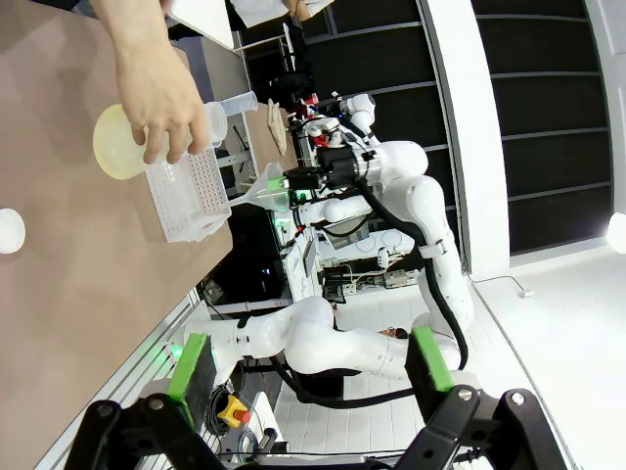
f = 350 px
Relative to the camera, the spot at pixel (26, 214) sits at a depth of thirty-four centimetres.
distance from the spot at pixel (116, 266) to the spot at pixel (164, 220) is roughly eighteen centimetres
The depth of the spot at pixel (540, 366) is two hundred seventy-six centimetres.
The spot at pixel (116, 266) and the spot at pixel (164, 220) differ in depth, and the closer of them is the spot at pixel (116, 266).
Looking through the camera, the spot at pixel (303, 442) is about two hundred seventy-nine centimetres away.
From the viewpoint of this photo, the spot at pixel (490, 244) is four hundred seventy-one centimetres away.
